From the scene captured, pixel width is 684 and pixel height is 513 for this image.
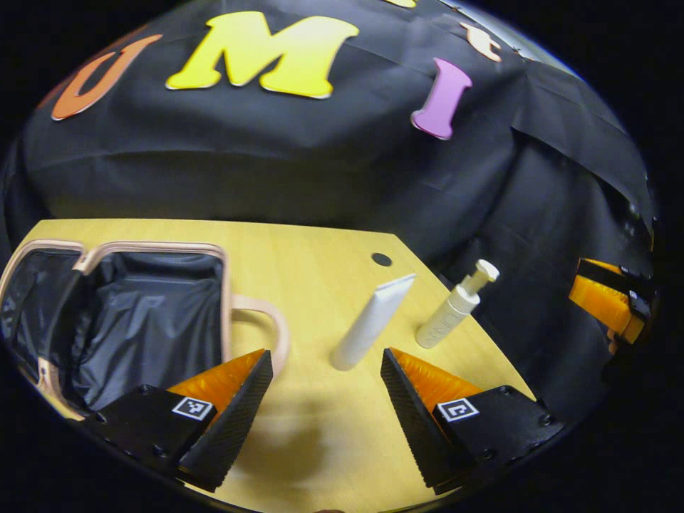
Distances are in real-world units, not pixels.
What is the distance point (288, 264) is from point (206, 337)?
8.57 inches

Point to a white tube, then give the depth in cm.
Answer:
(372, 323), 19.8 cm

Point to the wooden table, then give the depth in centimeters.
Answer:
[306, 256], 44.0 centimeters

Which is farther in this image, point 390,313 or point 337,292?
point 337,292

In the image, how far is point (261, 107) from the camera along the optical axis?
316 mm

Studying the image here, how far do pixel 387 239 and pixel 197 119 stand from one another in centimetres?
57.1

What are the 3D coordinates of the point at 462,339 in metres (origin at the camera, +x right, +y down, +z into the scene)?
(0.236, 0.183, 0.370)

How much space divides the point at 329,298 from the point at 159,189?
425 millimetres

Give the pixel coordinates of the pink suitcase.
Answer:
(114, 249)

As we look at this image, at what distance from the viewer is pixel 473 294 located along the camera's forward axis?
0.275 meters

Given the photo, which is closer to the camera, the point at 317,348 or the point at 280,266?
the point at 317,348

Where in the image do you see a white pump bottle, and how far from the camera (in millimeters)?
(457, 305), 280 millimeters

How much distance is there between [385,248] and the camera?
0.573 metres

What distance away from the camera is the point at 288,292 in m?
0.345

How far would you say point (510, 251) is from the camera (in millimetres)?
655

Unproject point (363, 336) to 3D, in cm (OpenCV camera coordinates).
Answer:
(2.2, 9.0, 20.9)

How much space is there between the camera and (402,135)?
452 mm

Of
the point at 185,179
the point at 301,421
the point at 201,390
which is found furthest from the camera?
the point at 185,179

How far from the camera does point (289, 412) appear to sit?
184 mm

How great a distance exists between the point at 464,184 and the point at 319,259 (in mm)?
530

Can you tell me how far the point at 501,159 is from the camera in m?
0.531
